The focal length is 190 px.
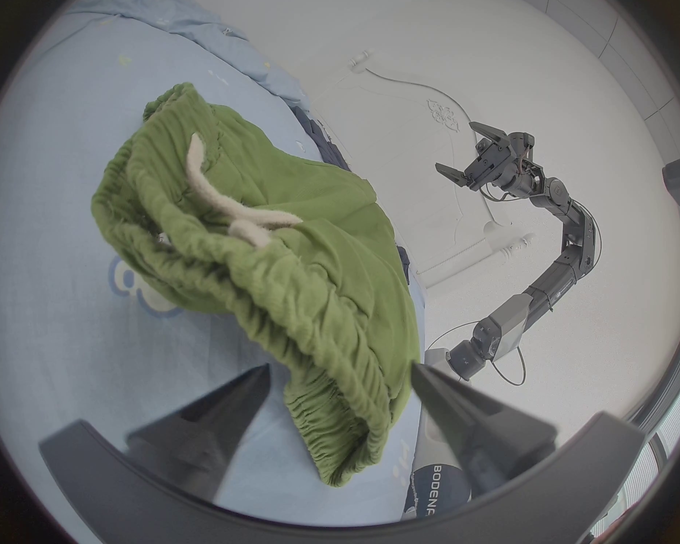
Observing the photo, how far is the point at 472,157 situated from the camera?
656 millimetres

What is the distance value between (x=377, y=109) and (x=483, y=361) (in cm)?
115.5

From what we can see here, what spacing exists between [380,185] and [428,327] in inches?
26.40

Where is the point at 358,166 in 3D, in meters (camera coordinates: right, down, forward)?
(0.096, -0.541, 0.888)

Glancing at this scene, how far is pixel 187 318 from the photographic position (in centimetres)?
7.8

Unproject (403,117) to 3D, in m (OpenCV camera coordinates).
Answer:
(0.312, -0.767, 0.749)

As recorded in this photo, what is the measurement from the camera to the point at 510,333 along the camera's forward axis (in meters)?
0.31

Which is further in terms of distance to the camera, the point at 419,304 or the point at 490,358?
the point at 419,304

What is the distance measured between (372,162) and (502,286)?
0.81 meters

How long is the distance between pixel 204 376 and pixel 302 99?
88.2 centimetres

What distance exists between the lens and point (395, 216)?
0.86 m

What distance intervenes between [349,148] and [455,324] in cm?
98.5

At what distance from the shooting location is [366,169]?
0.87 metres

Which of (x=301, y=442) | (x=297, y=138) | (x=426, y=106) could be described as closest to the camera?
(x=301, y=442)

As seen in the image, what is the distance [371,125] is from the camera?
0.82 m

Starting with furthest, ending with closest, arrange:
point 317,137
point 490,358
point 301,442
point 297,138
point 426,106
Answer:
point 426,106, point 317,137, point 297,138, point 490,358, point 301,442

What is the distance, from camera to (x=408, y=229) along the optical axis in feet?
2.75

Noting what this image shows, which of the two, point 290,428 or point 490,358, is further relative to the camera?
point 490,358

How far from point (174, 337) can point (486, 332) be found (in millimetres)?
497

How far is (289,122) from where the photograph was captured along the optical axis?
1.391 feet

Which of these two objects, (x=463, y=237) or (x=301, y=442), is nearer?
(x=301, y=442)

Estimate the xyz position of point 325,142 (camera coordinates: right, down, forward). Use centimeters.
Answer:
(-5.6, -50.2, 64.6)

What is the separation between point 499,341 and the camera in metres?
0.31
